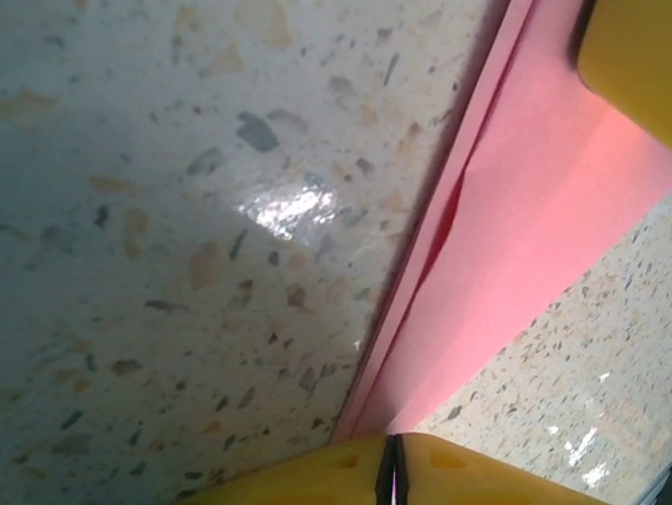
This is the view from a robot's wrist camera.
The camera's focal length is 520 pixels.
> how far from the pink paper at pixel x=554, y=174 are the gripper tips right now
5.7cm
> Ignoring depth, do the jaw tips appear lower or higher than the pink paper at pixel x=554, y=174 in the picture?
lower
